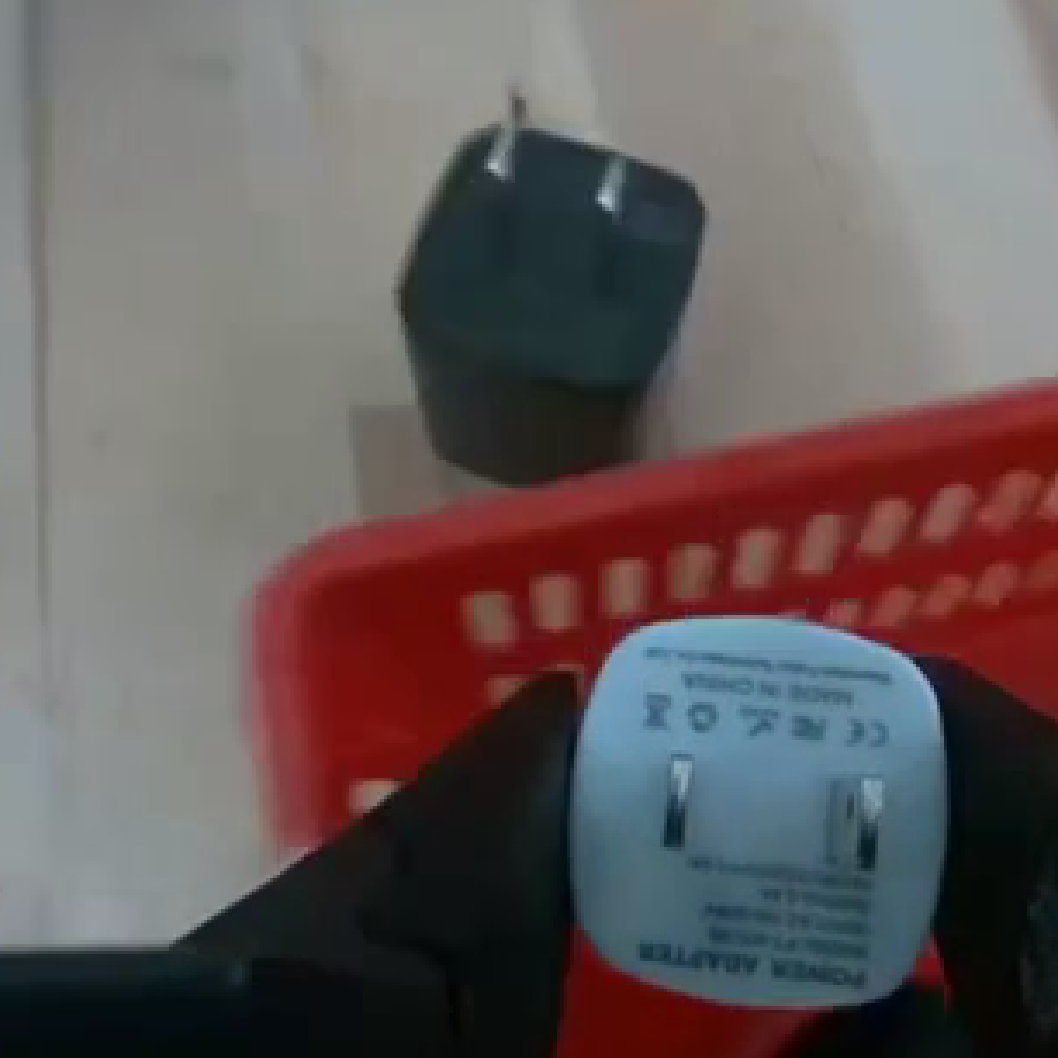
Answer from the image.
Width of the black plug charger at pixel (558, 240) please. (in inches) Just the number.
1.3

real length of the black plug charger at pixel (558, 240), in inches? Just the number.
1.9

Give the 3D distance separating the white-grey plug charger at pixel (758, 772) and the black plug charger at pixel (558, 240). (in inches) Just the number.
2.7

